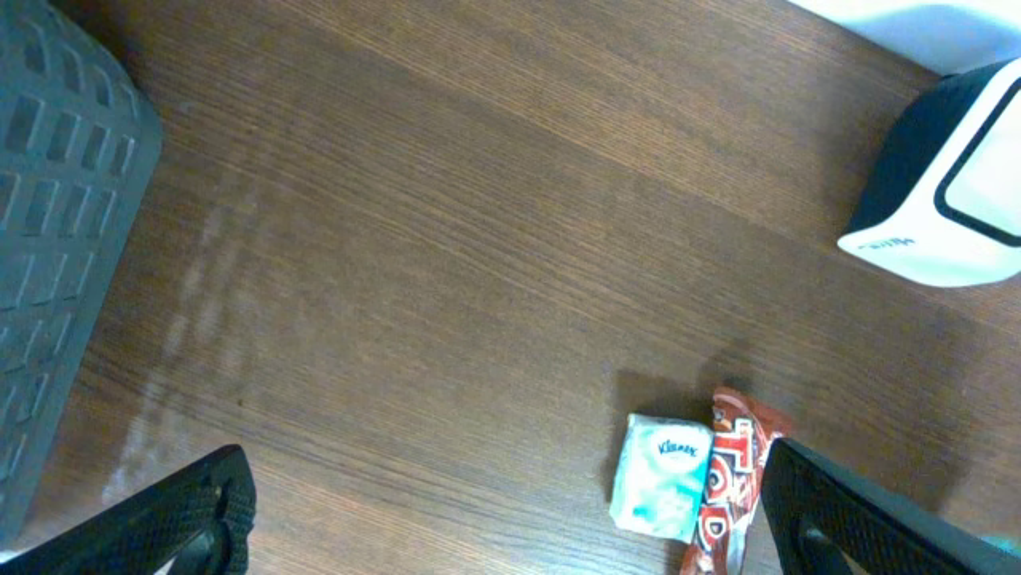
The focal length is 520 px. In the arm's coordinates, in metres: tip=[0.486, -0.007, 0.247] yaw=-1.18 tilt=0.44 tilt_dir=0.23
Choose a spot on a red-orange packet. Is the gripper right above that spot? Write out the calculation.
Red-orange packet: pixel (750, 424)
Spot straight below the gripper: (481, 331)
Error right in the image: about 0.174 m
Error up in the image: about -0.058 m
Image right, in the arm's axes = (cos(yaw), sin(yaw)) = (cos(-1.18), sin(-1.18)) = (0.381, -0.925)
Image up, in the arm's axes = (-sin(yaw), cos(yaw)) = (0.925, 0.381)
Move = error right * image right + error up * image up = 0.174 * (0.381, -0.925) + (-0.058) * (0.925, 0.381) = (0.013, -0.183) m
Goal = tip + move = (0.486, -0.007) + (0.013, -0.183) = (0.499, -0.190) m
Length of the move = sqrt(0.013^2 + (-0.183)^2) = 0.183 m
Lined up (within 0.02 m)? 0.183 >= 0.02, so no
